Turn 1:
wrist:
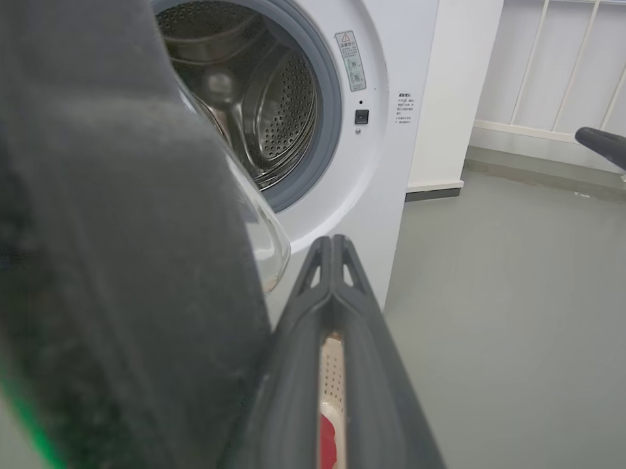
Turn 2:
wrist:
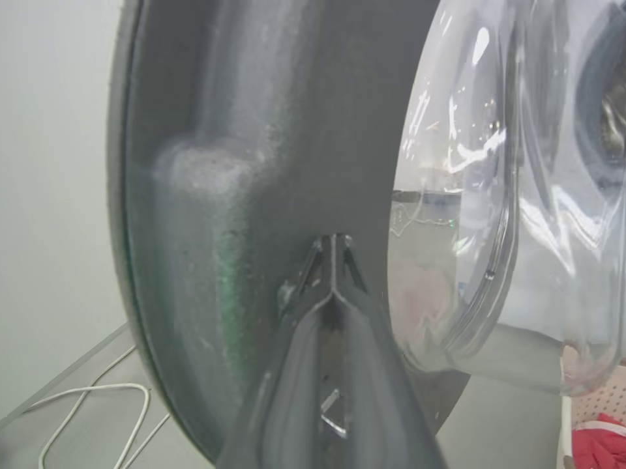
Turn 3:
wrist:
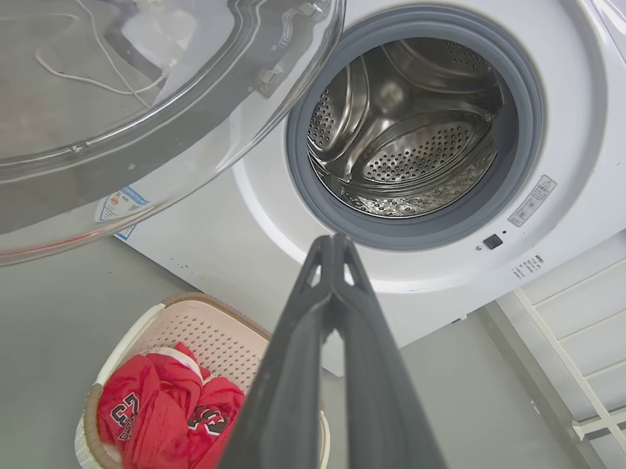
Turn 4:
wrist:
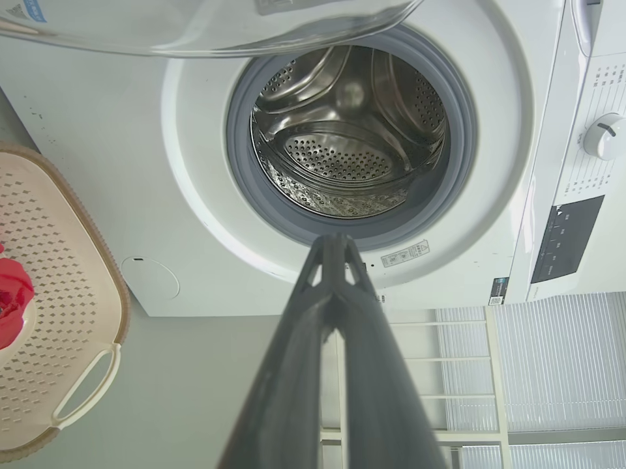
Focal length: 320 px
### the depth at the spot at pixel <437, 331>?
82.4 inches

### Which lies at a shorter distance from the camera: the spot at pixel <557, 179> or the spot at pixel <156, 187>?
the spot at pixel <557, 179>

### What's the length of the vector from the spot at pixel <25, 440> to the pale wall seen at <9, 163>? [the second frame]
25.1 inches

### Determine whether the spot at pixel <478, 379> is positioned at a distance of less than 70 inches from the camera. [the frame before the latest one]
yes

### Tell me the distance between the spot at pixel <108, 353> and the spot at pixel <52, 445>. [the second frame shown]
10.7 inches

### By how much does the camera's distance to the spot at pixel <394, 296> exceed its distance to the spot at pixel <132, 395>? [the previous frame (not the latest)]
5.1 inches

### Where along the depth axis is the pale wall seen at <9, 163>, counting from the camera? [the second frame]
27.7 inches

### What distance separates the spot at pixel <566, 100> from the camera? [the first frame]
63.3 inches

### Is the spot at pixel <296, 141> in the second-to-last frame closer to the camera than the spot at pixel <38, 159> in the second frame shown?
yes

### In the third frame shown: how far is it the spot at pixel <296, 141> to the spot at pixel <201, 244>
10.0 inches

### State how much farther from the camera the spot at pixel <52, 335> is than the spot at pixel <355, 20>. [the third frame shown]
4.9 inches

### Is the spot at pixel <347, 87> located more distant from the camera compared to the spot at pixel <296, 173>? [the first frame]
no

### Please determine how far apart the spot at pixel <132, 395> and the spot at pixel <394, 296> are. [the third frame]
16.1 inches

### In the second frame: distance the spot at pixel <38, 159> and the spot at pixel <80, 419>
24.0 inches

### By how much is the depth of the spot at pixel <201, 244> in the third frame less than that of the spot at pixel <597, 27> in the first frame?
33.1 inches

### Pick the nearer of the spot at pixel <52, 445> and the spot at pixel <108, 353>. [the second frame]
the spot at pixel <52, 445>

